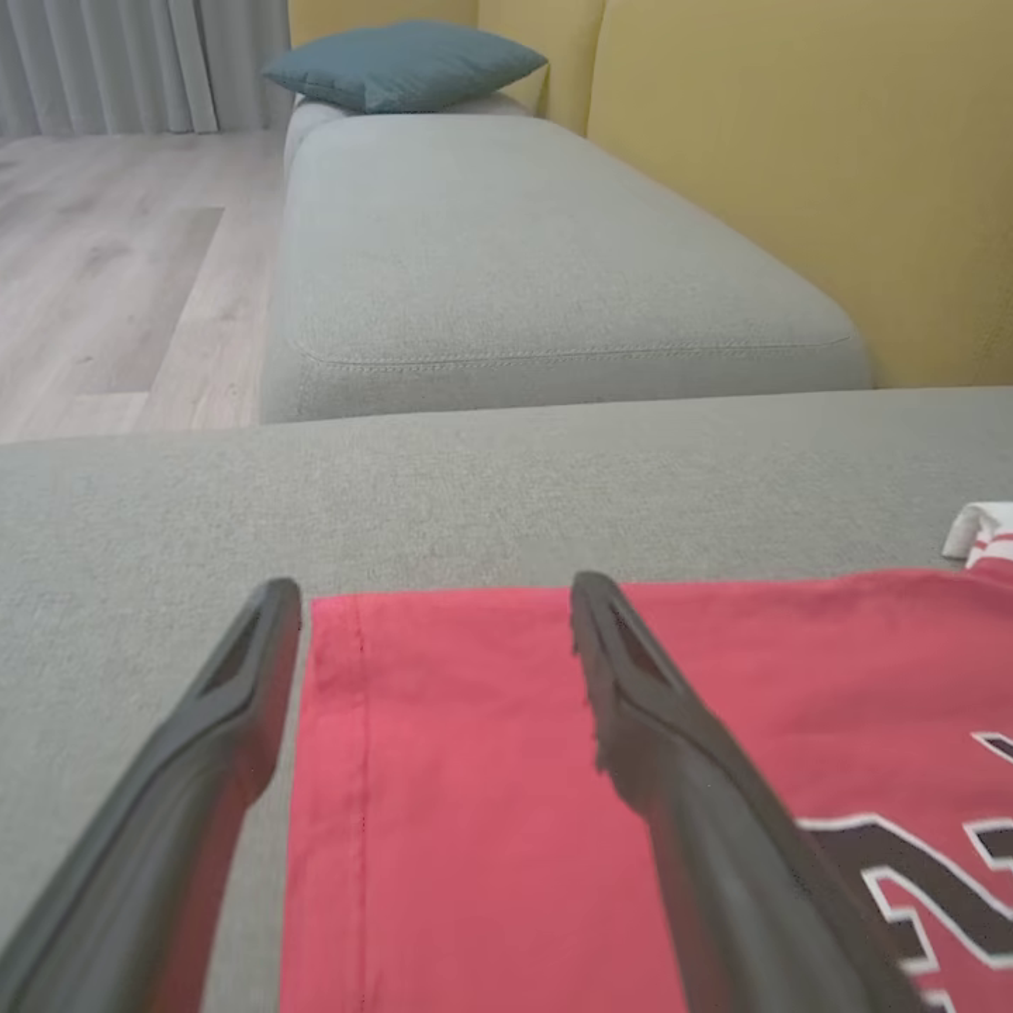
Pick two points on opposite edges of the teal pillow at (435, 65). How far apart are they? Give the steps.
True span ≈ 65.9 cm
Edges: (262, 72), (546, 62)
Span in pixels = √((546 - 262)² + (72 - 62)²) = 284 px
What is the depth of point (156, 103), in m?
3.107
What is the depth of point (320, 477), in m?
0.362
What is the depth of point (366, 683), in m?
0.246
